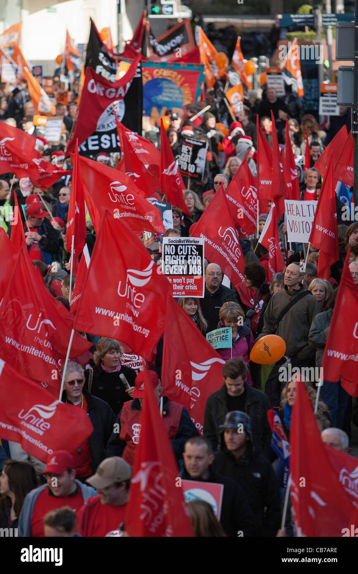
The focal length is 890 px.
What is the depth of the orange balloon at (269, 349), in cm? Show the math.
Edge pixels: (251, 350), (285, 350)
Real size: about 29.7 cm
Apparent size = 285 - 251 = 34 px
Distance from the camera = focal length * real size / apparent size = 890 * 29.7 / 34 = 777.4 cm
